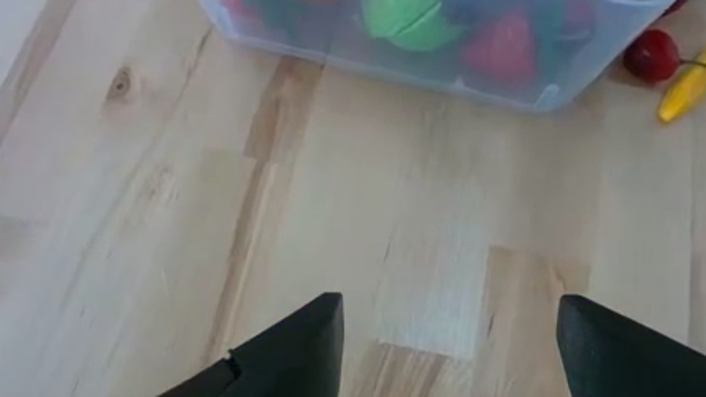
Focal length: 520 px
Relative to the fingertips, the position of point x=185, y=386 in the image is lower.
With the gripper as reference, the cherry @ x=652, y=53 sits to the right.
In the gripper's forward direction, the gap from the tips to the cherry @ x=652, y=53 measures 15.2 centimeters.
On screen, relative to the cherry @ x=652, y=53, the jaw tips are lower.
